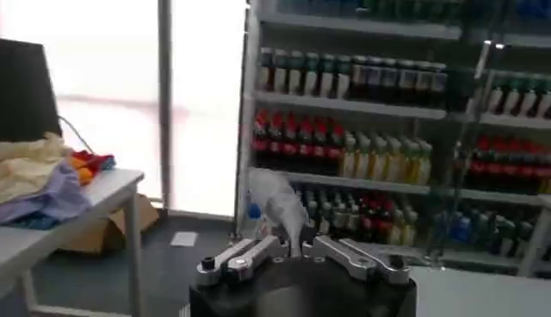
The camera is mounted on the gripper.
How far does pixel 316,219 lie from the point of view of this shot (meters)? Answer: Looking through the camera, pixel 316,219 is about 1.43 meters away.
Pixel 232,206 is how far from pixel 452,159 (meters)? Answer: The 3D distance between pixel 452,159 and pixel 232,206 comes to 1.46 meters.
Can you tell how far pixel 360,30 is from the camera (meters)? Answer: In this image, the depth of pixel 360,30 is roughly 1.21 meters.
